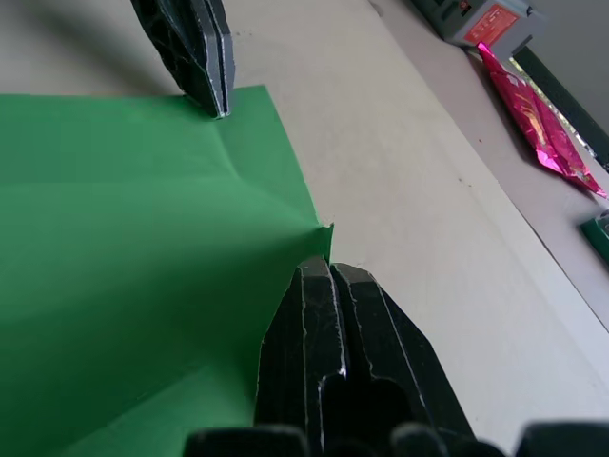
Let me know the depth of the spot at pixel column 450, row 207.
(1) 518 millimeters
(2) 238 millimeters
2
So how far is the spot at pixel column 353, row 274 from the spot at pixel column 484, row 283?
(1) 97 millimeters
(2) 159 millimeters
2
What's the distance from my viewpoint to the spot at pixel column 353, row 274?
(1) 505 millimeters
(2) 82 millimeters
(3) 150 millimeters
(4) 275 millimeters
2
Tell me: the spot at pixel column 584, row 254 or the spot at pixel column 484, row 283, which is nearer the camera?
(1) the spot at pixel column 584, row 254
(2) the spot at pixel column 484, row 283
2
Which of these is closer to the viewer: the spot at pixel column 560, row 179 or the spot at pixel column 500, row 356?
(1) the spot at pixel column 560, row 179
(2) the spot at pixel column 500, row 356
2
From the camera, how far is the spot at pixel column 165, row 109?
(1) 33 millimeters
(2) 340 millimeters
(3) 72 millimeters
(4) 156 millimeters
4
